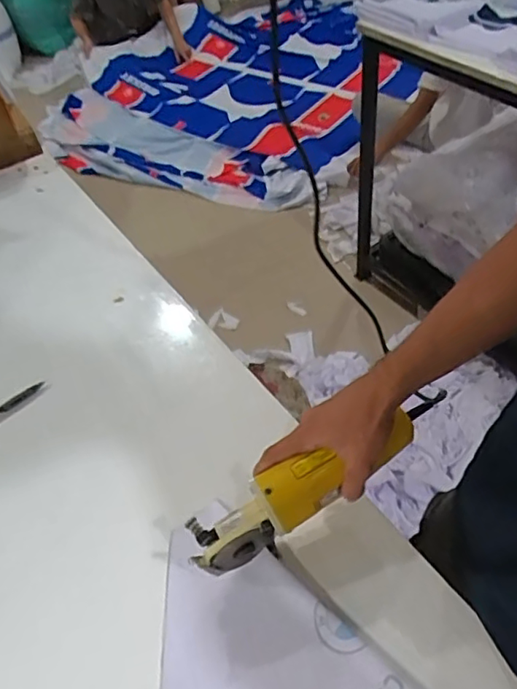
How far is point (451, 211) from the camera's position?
1.582 meters

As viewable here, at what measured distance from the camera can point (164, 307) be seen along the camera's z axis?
2.808ft

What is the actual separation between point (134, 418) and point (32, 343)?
0.635ft

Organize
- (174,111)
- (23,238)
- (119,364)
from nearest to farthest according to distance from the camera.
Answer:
(119,364) < (23,238) < (174,111)

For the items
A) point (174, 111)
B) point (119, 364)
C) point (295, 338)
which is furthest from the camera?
point (174, 111)

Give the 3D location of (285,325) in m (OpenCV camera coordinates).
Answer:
(0.091, -0.064, 1.894)

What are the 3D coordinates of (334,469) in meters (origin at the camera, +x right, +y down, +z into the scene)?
(0.072, 0.117, 0.544)

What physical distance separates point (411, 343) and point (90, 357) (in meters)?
0.466

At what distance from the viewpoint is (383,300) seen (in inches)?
71.76

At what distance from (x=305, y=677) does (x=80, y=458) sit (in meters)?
0.353

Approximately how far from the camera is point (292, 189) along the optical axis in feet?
7.227

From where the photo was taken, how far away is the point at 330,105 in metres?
2.604

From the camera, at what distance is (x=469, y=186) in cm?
147.3

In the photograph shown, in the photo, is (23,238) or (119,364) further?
(23,238)

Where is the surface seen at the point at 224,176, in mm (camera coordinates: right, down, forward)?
(-138, -706, 2407)

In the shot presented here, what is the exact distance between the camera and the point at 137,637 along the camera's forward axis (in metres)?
0.553

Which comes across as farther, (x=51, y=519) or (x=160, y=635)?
(x=51, y=519)

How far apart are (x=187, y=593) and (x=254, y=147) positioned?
218.0 cm

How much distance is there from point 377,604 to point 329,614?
52 mm

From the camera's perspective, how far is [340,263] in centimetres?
200.7

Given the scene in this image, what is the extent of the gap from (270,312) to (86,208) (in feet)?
3.181

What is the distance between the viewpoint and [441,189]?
162.3cm

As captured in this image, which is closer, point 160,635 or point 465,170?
point 160,635
